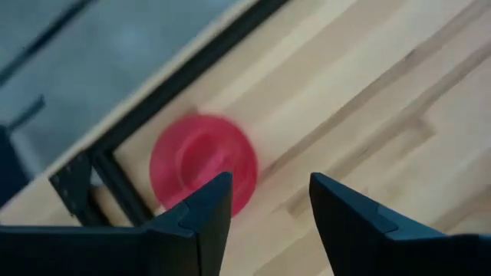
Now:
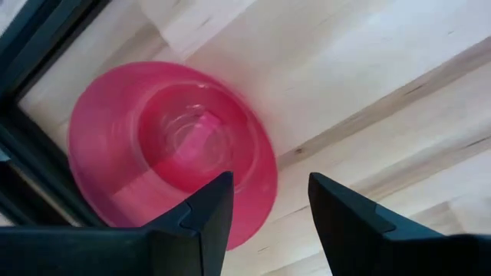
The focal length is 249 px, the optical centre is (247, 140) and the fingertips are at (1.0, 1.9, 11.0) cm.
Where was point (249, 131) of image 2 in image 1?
[245, 156]
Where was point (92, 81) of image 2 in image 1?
[160, 135]
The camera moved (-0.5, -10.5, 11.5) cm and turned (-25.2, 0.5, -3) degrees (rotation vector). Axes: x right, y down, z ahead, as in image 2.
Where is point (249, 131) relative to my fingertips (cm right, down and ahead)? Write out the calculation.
In image 1: (245, 156)
Lens distortion: small
Corrected for the turn = (245, 156) rotated by (25.2, -0.5, 3) degrees = (245, 42)
Disparity in y = 42 − 131 = -89 px
Pixels from centre = 42 − 140 = -98 px
Depth = (focal length × move down − pixels from centre × move ahead) ÷ disparity = (249 × (-10.5) − (-98) × 11.5) ÷ (-89) = (-2614.5 − (-1127)) ÷ (-89) = -1487.5 ÷ (-89) = 16.7 cm
Right of the camera = (x − centre x) × depth ÷ focal length = (249 − 247) × 16.7 ÷ 249 = 0.1 cm
Down from the camera = (y − centre y) × depth ÷ focal length = (131 − 140) × 16.7 ÷ 249 = -0.6 cm
Offset = (right, down, depth) − fingertips = (0.1, -0.6, 16.7) − (1.0, 1.9, 11.0) = (-0.9, -2.5, 5.7) cm
Would closing now pinch that exact spot? no
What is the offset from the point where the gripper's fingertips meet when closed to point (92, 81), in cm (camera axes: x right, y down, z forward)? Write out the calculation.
In image 1: (160, 135)
Lens distortion: small
Corrected for the turn = (160, 135) rotated by (25.2, -0.5, 3) degrees = (150, 11)
Disparity in y = 11 − 81 = -70 px
Pixels from centre = 11 − 140 = -129 px
Depth = (focal length × move down − pixels from centre × move ahead) ÷ disparity = (249 × (-10.5) − (-129) × 11.5) ÷ (-70) = (-2614.5 − (-1483.5)) ÷ (-70) = -1131 ÷ (-70) = 16.2 cm
Right of the camera ≈ -10.3 cm
Down from the camera ≈ -3.9 cm
Offset = (right, down, depth) − fingertips = (-10.3, -3.9, 16.2) − (1.0, 1.9, 11.0) = (-11.3, -5.8, 5.2) cm
Would closing now pinch that exact spot? no
